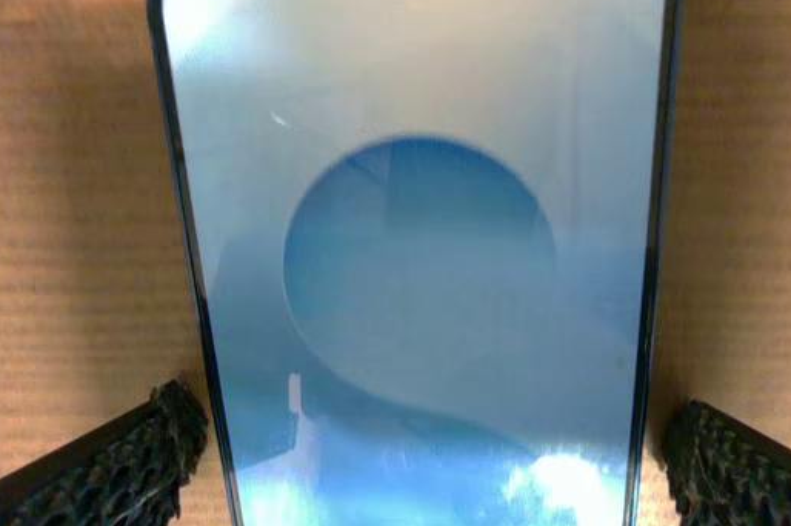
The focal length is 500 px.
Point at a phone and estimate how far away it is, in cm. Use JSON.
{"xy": [417, 119], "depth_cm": 8.0}
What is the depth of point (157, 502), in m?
0.09
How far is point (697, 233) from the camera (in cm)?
8.7
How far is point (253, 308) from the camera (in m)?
0.09
